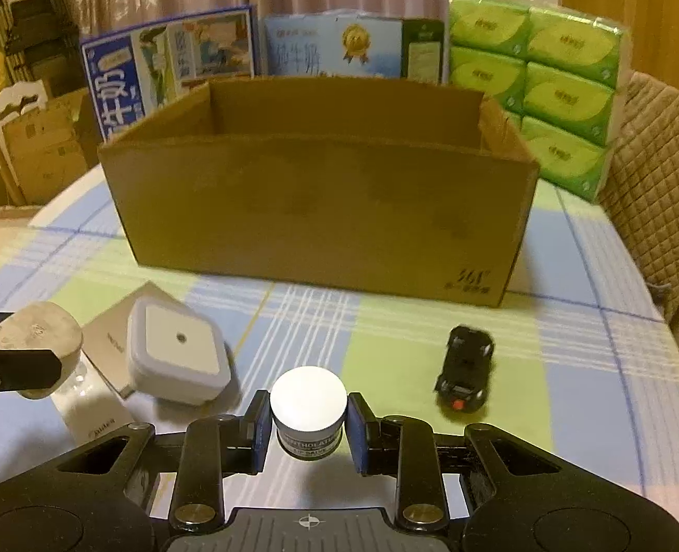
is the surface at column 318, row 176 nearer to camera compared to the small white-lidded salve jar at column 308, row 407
No.
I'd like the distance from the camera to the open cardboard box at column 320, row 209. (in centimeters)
Somewhere near 27.0 centimeters.
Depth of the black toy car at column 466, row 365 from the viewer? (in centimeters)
Close to 23.2 centimeters.
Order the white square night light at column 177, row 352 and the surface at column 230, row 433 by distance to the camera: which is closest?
That would be the surface at column 230, row 433.
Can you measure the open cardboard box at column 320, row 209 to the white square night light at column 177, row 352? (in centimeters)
It comes to 13.6 centimeters.
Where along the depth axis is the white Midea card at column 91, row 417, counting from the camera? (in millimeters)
It's 198 millimeters away.
